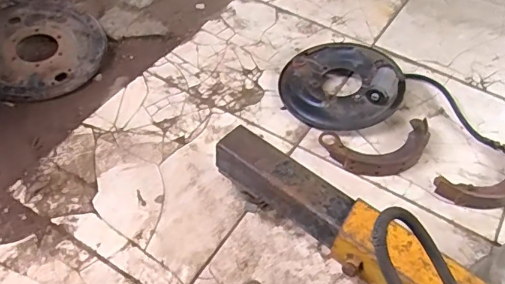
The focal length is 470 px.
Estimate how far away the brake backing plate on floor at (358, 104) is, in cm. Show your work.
Edges: (278, 86), (405, 86)
Physical span across the view ≈ 28.3 cm
Span in the image = 405 - 278 = 127 px
Distance from the camera = focal length · physical span / span in the image = 470 · 28.3 / 127 = 104.7 cm
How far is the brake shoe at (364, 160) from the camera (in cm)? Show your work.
Edges: (318, 142), (428, 126)
Physical span across the view ≈ 22.5 cm
Span in the image = √((428 - 318)² + (142 - 126)²) = 111 px
Distance from the camera = focal length · physical span / span in the image = 470 · 22.5 / 111 = 95.3 cm
